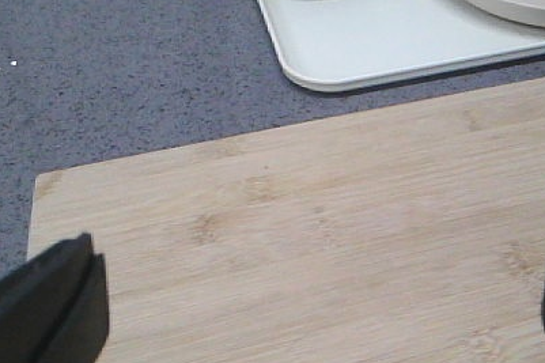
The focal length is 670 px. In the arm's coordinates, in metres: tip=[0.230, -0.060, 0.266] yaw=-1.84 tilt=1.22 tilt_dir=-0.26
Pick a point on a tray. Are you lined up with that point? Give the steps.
Tray: pixel (402, 29)
Where the gripper would land if lowered vertically: below the image
Error right in the image ≈ 0.058 m
Error up in the image ≈ 0.323 m
Image right, in the arm's axes = (cos(yaw), sin(yaw)) = (cos(-1.84), sin(-1.84)) = (-0.266, -0.964)
Image up, in the arm's axes = (-sin(yaw), cos(yaw)) = (0.964, -0.266)
Move = error right × image right + error up × image up = 0.058 × (-0.266, -0.964) + 0.323 × (0.964, -0.266) = (0.296, -0.142) m
Target = tip + move = (0.230, -0.060) + (0.296, -0.142) = (0.526, -0.202) m
Length of the move = √(0.296² + (-0.142)²) = 0.328 m
Lined up (within 0.02 m)? 0.328 ≥ 0.02, so no
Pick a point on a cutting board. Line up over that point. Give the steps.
Cutting board: pixel (328, 282)
Where the gripper would land if lowered vertically: below the image
Error right in the image ≈ 0.007 m
Error up in the image ≈ 0.106 m
Image right, in the arm's axes = (cos(yaw), sin(yaw)) = (cos(-1.84), sin(-1.84)) = (-0.266, -0.964)
Image up, in the arm's axes = (-sin(yaw), cos(yaw)) = (0.964, -0.266)
Move = error right × image right + error up × image up = 0.007 × (-0.266, -0.964) + 0.106 × (0.964, -0.266) = (0.100, -0.035) m
Target = tip + move = (0.230, -0.060) + (0.100, -0.035) = (0.330, -0.095) m
Length of the move = √(0.100² + (-0.035)²) = 0.106 m
Lined up before the move (within 0.02 m)? 0.106 ≥ 0.02, so no
